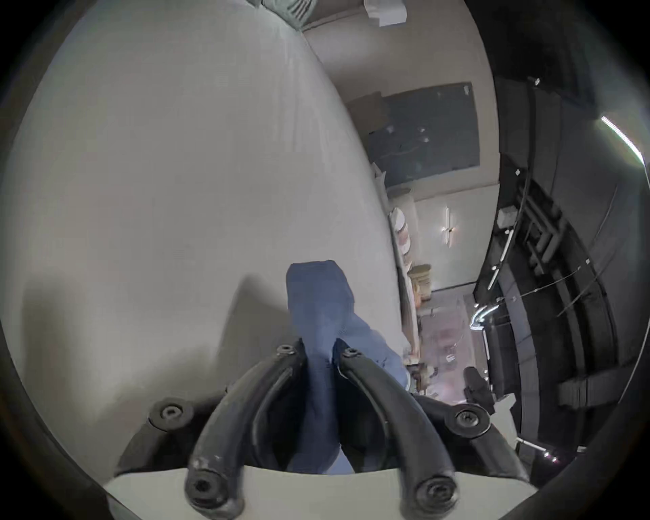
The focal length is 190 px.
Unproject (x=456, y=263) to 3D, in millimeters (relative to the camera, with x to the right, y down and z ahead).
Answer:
(3418, 108, 4291)

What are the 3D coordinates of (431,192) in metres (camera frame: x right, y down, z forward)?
(1.880, -1.189, 2.939)

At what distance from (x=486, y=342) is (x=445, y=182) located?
177.13 inches

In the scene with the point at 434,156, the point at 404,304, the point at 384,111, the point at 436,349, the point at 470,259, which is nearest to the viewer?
the point at 384,111

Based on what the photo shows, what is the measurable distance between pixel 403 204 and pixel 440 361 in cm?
554.2

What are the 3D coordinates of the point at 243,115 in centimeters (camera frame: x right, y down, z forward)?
(-7.8, -13.7, 13.9)

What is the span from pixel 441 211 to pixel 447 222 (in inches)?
13.95

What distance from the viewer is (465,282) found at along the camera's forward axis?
488.6 centimetres

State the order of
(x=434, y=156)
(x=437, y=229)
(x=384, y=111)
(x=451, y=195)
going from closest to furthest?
(x=384, y=111) → (x=434, y=156) → (x=451, y=195) → (x=437, y=229)

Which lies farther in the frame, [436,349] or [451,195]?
[436,349]

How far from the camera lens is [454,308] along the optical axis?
561.6cm

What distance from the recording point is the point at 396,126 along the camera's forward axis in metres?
2.189

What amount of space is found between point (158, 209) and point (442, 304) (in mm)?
7466

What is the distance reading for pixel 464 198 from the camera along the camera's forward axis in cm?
287.9

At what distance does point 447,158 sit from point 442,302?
5175 mm

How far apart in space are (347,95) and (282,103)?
2.565m

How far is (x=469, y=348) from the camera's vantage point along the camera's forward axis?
4490 millimetres

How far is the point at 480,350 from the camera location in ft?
13.435

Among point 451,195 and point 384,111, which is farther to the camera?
point 451,195

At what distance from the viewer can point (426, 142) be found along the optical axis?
2.282m

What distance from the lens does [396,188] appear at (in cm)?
301.5

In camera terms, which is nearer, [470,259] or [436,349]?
[470,259]

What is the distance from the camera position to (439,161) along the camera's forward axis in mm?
2471
